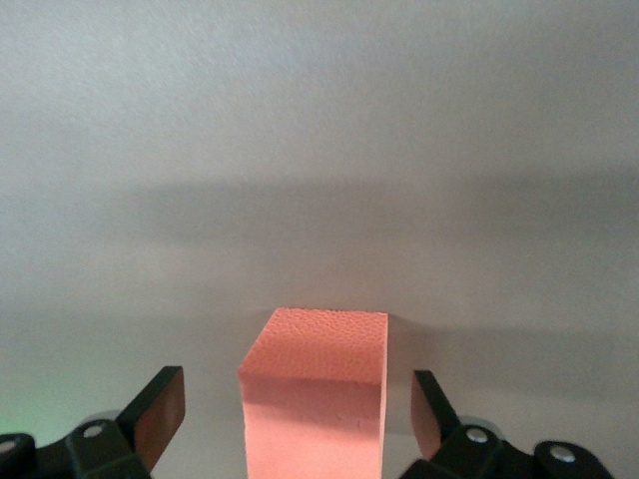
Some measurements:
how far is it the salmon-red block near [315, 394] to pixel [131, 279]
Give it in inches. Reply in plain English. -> roughly 5.3 inches
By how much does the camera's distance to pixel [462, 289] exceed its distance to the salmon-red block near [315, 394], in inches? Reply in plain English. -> Around 1.3 inches deeper.
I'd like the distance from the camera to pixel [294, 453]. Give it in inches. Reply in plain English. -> Pixel [294, 453] sits about 6.4 inches away.
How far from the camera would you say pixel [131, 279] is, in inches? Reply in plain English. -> Roughly 8.8 inches.
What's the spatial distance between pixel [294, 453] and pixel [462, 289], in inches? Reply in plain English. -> I'd say 4.2 inches.
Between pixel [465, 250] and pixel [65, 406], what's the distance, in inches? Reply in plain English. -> They're about 11.3 inches apart.
